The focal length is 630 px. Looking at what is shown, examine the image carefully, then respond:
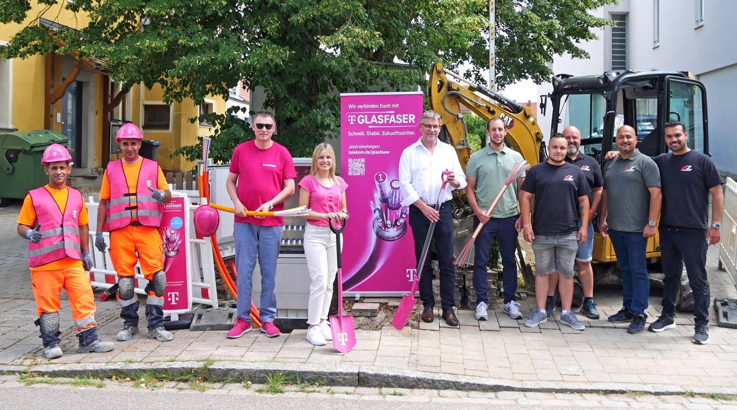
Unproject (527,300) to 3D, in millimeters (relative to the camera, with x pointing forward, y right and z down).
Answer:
(7121, 1801, 1080)

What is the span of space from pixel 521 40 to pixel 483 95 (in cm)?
885

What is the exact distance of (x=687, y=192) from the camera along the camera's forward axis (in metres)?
5.84

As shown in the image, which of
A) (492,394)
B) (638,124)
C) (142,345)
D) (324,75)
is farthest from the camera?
(324,75)

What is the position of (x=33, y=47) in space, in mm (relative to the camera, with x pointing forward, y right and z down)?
(9445, -5042, -2366)

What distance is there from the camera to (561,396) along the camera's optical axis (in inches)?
181

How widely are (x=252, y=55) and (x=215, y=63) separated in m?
0.49

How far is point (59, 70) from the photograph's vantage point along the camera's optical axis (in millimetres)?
14969

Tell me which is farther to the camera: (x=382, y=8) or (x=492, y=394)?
(x=382, y=8)

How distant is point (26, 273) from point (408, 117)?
5623mm

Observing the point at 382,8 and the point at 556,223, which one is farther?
the point at 382,8

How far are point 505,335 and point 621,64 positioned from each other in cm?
2093

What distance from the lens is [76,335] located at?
5738 mm

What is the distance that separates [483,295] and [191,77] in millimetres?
4953

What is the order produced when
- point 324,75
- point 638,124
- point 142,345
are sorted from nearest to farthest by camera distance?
point 142,345
point 638,124
point 324,75

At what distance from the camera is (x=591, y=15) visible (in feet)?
52.2

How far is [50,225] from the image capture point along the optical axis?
17.1 ft

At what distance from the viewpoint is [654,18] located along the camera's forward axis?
20641 mm

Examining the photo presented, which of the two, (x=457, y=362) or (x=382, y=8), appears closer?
(x=457, y=362)

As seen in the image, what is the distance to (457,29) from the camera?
9.05m

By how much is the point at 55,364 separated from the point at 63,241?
100 cm

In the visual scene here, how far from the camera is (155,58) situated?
333 inches

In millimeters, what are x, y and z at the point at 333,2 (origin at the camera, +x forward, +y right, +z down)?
(7570, -419, -2437)
